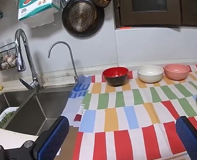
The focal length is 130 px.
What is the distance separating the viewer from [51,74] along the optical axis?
2.638 feet

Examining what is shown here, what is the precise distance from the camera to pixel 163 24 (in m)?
0.596

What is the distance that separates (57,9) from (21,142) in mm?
602

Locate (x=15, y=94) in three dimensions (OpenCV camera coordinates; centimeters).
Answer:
(-65.9, 11.2, 86.4)

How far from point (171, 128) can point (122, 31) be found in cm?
52.7

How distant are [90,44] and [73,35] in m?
0.112

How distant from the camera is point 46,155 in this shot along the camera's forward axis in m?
0.073

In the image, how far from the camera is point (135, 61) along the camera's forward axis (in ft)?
2.287

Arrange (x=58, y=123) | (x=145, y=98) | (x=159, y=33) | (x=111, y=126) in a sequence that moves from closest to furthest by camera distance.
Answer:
(x=58, y=123) < (x=111, y=126) < (x=145, y=98) < (x=159, y=33)

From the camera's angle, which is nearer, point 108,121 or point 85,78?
point 108,121

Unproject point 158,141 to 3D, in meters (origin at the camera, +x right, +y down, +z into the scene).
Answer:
(0.146, 0.159, 0.276)

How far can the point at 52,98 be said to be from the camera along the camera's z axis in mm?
719

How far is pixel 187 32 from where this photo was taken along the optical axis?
572 mm

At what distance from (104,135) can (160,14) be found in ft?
2.059

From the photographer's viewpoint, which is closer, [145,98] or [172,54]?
[145,98]

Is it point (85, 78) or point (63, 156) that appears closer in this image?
point (63, 156)

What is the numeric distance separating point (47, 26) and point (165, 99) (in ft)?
2.389

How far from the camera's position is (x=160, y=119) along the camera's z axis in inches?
13.62

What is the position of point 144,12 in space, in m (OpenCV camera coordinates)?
(0.233, -0.368, 0.596)

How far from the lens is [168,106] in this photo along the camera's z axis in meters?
0.392

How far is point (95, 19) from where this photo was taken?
1.948ft

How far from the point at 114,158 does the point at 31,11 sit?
70.3cm

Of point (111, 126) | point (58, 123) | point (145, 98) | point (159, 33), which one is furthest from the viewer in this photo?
point (159, 33)
